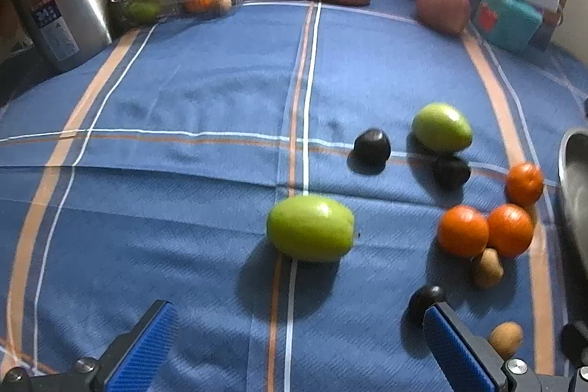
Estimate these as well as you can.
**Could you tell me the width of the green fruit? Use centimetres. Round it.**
5 centimeters

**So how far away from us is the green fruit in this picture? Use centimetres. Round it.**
16 centimeters

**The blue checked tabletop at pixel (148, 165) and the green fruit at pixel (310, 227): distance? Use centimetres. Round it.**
14 centimeters

